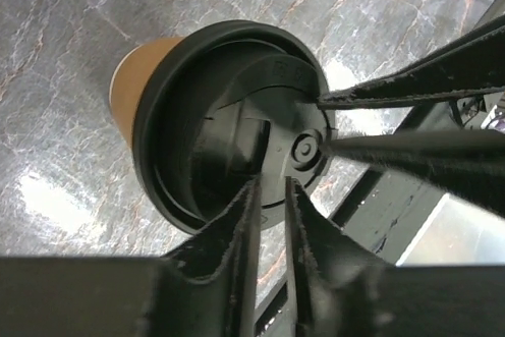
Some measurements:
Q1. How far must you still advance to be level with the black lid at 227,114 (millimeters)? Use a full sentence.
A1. For the fingertips to be even with the black lid at 227,114, the arm must advance 8 mm.

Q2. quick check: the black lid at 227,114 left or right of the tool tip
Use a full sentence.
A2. For alignment with the black lid at 227,114, the direction of travel is left.

